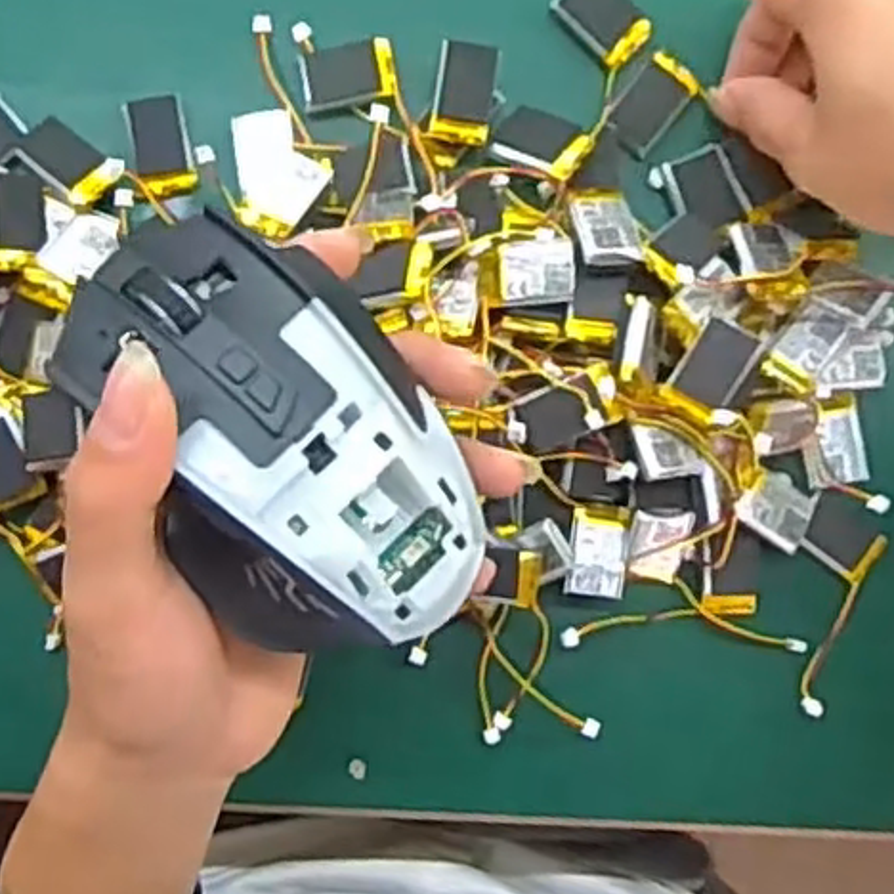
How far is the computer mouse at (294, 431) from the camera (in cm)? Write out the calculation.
Edge pixels: (137, 228), (412, 644)
Physical size ≈ 11.8 cm
Size in pixels = √((412 − 137)² + (644 − 228)²) = 499 px
Focal length ≈ 1160 px
Distance = focal length × physical size / size in pixels = 1160 × 11.8 / 499 = 27.4 cm
